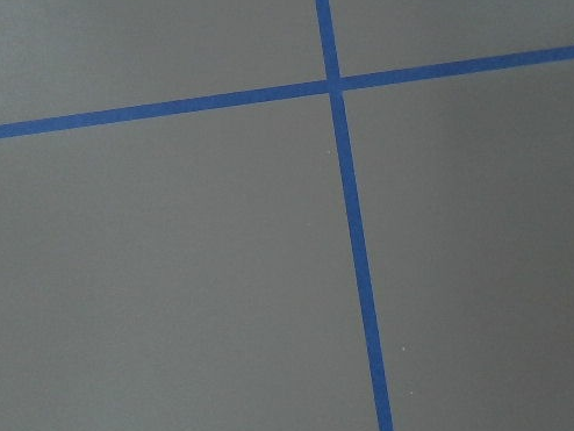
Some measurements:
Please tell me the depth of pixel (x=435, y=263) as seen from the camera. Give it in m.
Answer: approx. 0.389 m
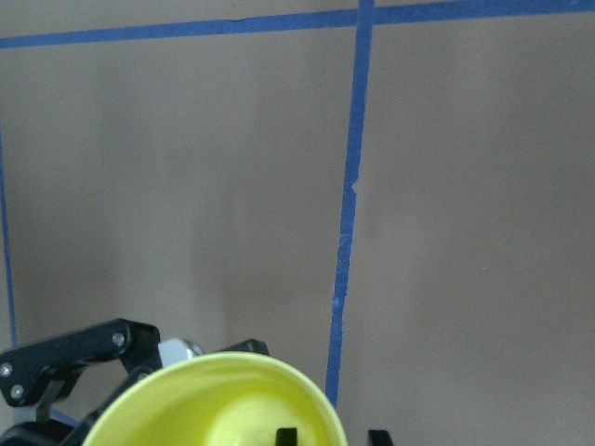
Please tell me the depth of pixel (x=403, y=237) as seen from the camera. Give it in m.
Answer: approx. 0.274 m
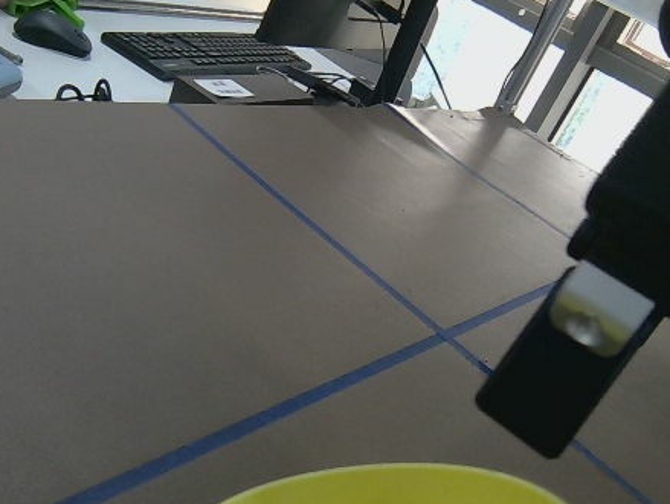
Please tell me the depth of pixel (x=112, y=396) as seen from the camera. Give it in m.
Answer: approx. 0.391 m
